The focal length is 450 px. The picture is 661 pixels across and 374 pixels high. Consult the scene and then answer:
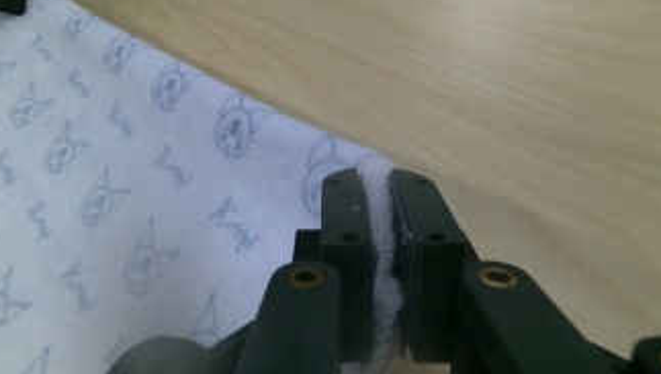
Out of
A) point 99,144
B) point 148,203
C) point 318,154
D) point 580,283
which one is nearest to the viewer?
point 580,283

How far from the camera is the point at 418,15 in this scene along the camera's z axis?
0.238 meters

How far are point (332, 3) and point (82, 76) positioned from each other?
0.496ft

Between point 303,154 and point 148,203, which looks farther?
point 148,203

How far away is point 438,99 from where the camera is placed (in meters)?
0.198

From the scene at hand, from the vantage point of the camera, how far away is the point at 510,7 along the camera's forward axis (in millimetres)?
221

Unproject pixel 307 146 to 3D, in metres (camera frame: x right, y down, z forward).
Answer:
(-0.008, -0.015, 0.167)

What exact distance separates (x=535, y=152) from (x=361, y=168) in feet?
0.252

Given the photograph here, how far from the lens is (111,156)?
0.710ft

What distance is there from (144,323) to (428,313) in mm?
126

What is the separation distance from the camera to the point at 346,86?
221 mm

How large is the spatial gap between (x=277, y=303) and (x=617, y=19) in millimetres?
210

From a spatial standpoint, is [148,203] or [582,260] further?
[148,203]

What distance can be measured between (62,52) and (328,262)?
26.6 centimetres

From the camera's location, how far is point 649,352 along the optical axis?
2.16 inches

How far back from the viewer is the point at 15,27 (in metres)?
0.292

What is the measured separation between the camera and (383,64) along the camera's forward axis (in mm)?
222

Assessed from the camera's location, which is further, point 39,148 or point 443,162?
point 39,148

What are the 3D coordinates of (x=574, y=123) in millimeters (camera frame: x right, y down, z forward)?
(95, -25, 171)

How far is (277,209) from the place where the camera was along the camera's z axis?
0.168 metres

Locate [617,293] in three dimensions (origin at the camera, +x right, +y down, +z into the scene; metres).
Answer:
(0.086, 0.032, 0.132)

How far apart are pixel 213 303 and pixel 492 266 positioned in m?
0.112

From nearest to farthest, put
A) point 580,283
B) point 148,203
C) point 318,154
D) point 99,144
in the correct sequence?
point 580,283 → point 318,154 → point 148,203 → point 99,144
